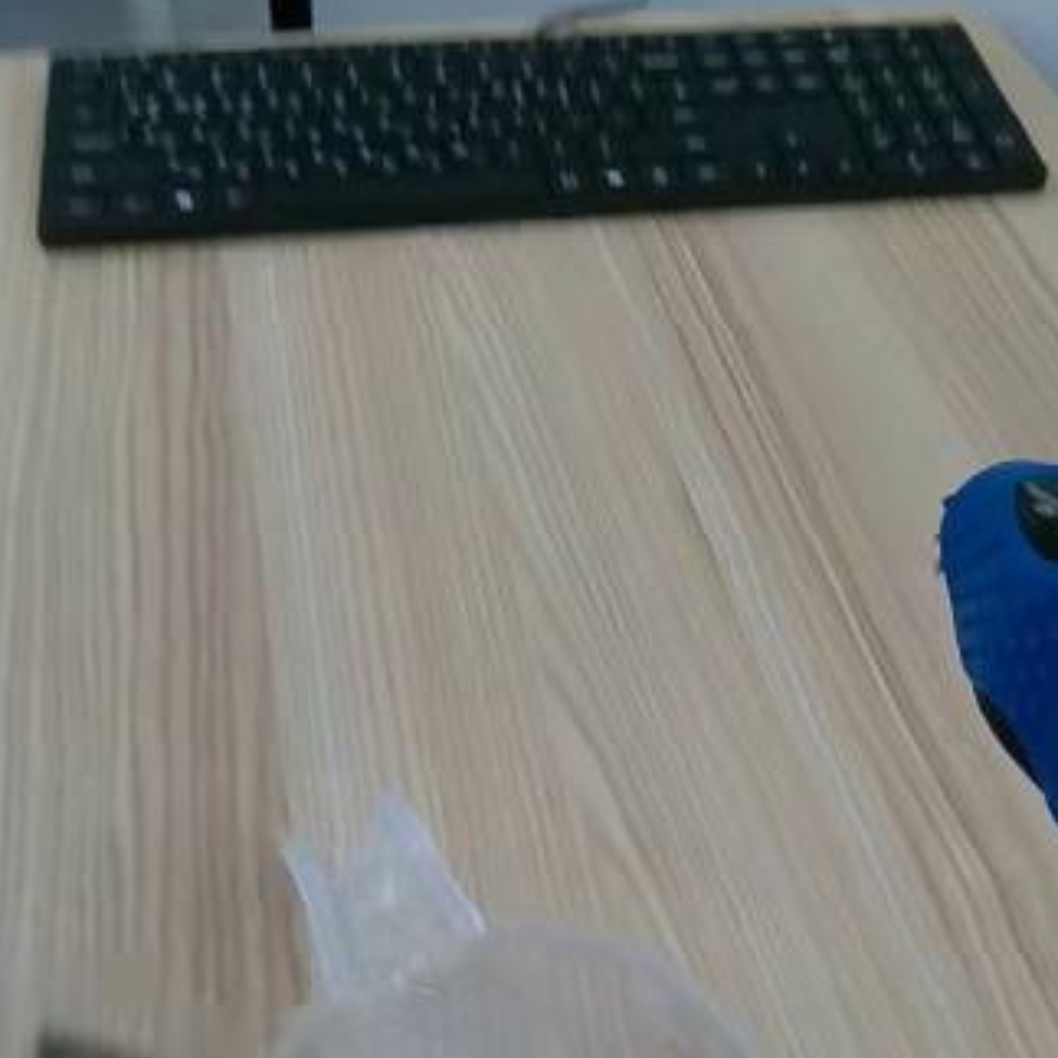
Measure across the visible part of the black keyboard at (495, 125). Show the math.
Actual span ≈ 41.2 cm
Edges: (45, 151), (1003, 97)
Apparent span = sqrt((1003 - 45)^2 + (151 - 97)^2) = 960 px
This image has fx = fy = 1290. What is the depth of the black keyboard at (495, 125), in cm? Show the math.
Distance = focal length * actual span / apparent span = 1290 * 41.2 / 960 = 55.4 cm
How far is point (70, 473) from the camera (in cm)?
41.3
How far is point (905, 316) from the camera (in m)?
0.493
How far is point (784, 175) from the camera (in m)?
0.531
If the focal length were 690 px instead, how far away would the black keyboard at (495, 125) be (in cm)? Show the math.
Distance = focal length * actual span / apparent span = 690 * 41.2 / 960 = 29.6 cm
